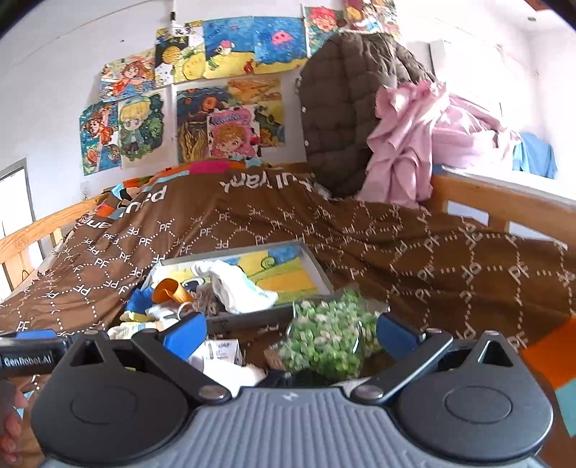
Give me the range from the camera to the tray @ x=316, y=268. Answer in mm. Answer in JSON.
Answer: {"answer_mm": 525}
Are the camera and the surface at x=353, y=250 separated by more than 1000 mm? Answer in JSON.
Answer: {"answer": false}
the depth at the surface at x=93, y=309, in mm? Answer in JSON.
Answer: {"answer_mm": 382}
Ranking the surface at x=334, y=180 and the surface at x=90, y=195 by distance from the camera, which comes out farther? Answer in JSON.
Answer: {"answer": "surface at x=90, y=195"}
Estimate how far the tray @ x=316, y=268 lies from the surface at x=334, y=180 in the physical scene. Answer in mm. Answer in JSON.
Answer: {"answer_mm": 482}
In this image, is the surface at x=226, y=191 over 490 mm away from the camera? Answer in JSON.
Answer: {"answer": true}
